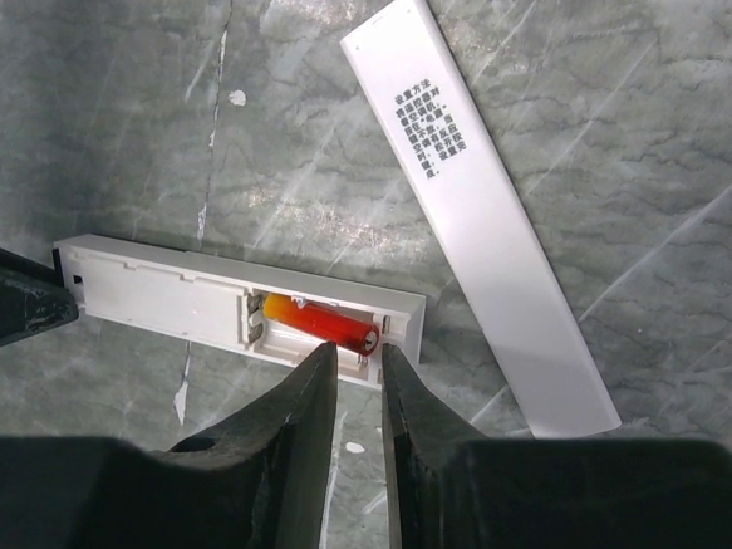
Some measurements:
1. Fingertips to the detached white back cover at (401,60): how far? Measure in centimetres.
approximately 8.9 cm
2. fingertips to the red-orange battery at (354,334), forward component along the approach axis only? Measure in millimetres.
approximately 6 mm
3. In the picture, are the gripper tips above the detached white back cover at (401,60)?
no
